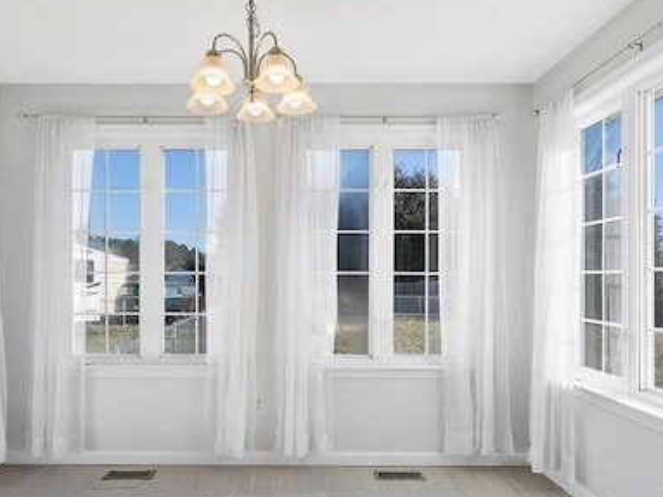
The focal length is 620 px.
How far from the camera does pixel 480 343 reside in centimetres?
443

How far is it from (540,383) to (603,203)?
1.19 meters

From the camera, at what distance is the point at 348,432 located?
4463 mm

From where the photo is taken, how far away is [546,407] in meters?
4.02

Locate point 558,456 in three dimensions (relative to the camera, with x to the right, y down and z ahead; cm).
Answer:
(146, 135, 402)

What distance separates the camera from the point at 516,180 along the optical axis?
15.3 feet

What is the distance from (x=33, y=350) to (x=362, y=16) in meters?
3.10

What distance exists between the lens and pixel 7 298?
442 cm

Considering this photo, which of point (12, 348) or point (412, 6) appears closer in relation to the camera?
point (412, 6)

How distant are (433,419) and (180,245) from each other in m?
2.25

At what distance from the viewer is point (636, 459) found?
3.16 metres

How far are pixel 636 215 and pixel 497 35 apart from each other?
129 cm

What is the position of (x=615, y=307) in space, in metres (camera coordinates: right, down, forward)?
(1.61, 0.34, 3.61)

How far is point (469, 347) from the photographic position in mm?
4448

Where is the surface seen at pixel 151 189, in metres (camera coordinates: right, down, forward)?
(-1.33, -0.43, 4.54)

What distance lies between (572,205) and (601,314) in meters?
0.68

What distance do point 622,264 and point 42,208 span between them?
3756 mm

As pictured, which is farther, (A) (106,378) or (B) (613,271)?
(A) (106,378)

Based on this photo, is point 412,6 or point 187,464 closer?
point 412,6

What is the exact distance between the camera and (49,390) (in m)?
4.22

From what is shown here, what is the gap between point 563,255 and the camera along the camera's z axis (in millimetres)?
3976
